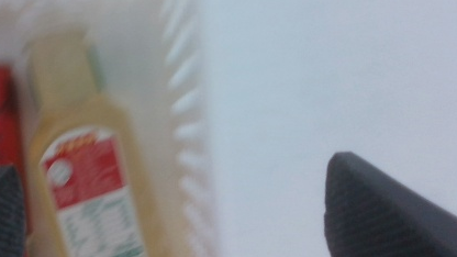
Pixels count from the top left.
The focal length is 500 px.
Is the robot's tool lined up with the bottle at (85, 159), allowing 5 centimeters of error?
no
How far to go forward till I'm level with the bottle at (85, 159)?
12.6 centimeters more.
